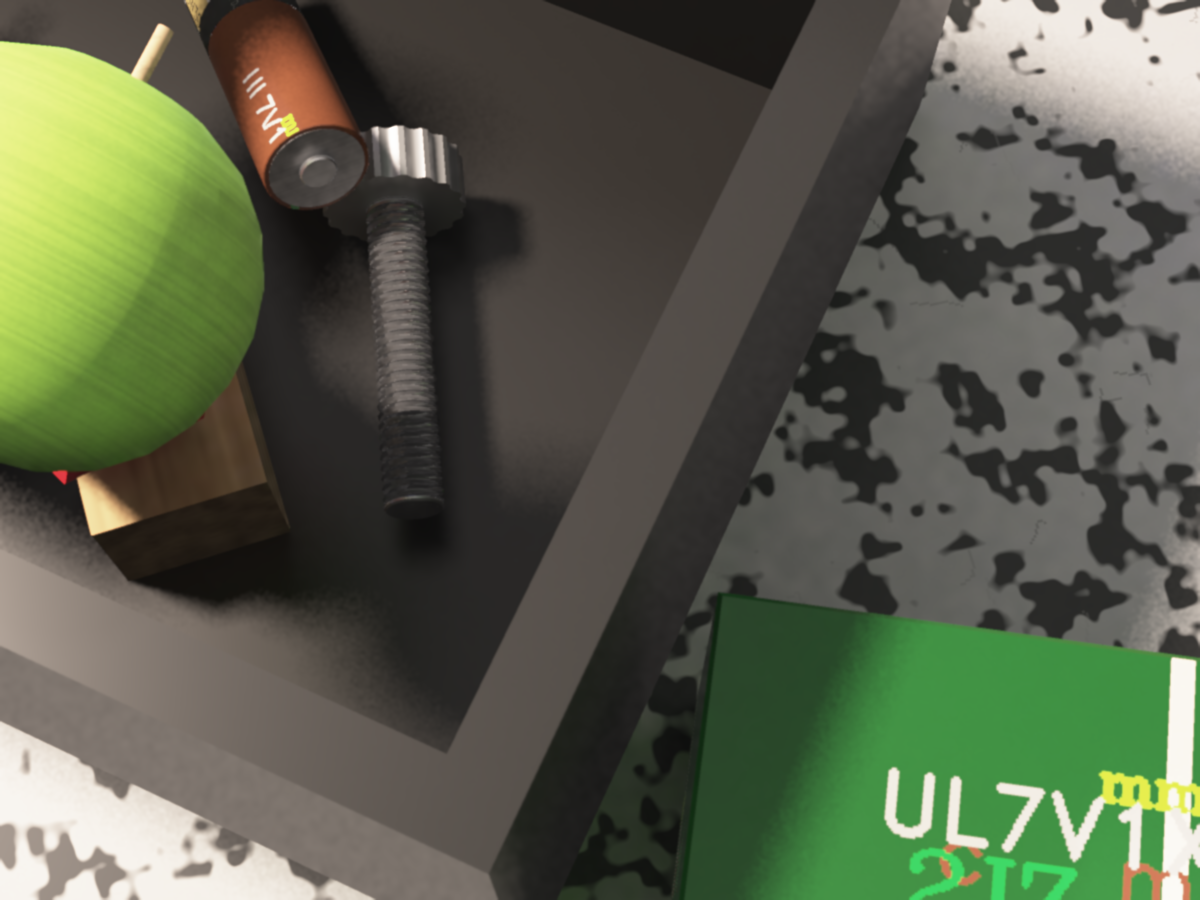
**Is it the battery located at (283, 99) or the point at (189, 230) that's farther from the camera?**
Measured from the camera, the farther of the battery located at (283, 99) and the point at (189, 230) is the battery located at (283, 99).

**Can you tell how far the point at (478, 602) is from the camera?**
The distance from the camera to the point at (478, 602) is 37.4 cm.

**Distance from camera to the point at (1192, 846): does it exceed 40 cm? (Y/N)**
N

**For this image, determine the depth of the point at (916, 799).**
The camera is separated from the point at (916, 799) by 28.8 cm.

**What's the range from the camera to the point at (508, 593)?**
The depth of the point at (508, 593) is 37.5 cm.

